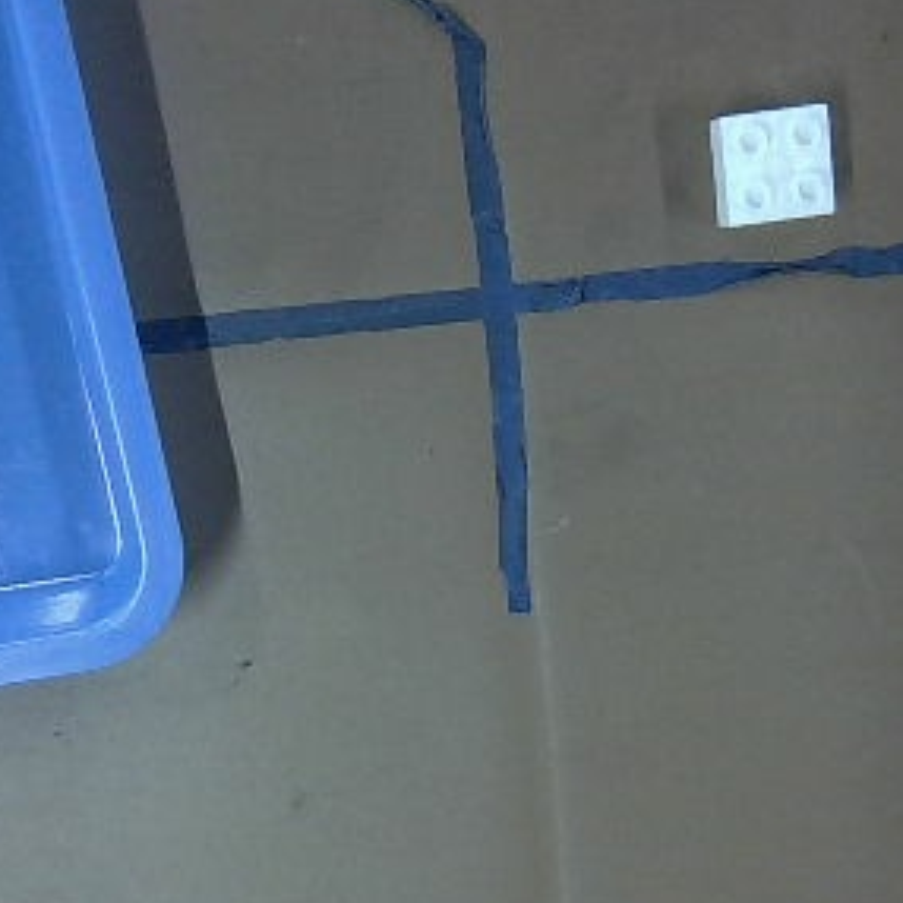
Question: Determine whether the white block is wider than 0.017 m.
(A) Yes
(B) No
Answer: A

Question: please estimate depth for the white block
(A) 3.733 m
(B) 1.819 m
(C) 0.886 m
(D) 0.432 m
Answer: D

